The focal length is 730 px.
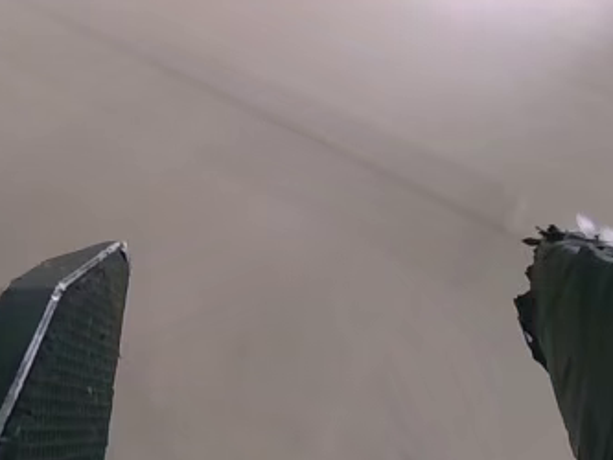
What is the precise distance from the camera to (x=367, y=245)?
0.236 metres

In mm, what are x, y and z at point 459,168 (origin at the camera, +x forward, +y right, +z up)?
(268, 55, 23)

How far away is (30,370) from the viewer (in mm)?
66

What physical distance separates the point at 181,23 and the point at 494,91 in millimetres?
138

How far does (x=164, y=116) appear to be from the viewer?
0.270m

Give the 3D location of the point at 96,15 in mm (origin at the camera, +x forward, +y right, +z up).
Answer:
(314, -93, 96)

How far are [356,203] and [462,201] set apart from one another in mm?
38

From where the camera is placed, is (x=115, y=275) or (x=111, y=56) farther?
(x=111, y=56)

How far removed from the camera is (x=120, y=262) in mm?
99

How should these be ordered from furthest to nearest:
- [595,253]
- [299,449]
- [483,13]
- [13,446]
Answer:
[483,13] > [299,449] > [595,253] > [13,446]

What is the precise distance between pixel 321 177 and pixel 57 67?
0.119 meters

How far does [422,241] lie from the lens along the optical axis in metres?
0.240

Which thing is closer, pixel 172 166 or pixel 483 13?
pixel 172 166

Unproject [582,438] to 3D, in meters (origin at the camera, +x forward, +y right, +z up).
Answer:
(0.087, 0.032, -0.024)

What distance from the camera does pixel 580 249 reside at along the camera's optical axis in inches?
3.58

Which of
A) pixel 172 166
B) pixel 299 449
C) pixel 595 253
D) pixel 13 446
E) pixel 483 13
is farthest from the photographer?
pixel 483 13

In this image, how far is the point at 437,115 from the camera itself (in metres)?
0.290

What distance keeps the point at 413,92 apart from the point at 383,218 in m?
0.076

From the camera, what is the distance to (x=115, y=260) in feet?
0.314

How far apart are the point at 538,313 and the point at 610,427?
0.076 feet

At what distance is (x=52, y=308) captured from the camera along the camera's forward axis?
73mm
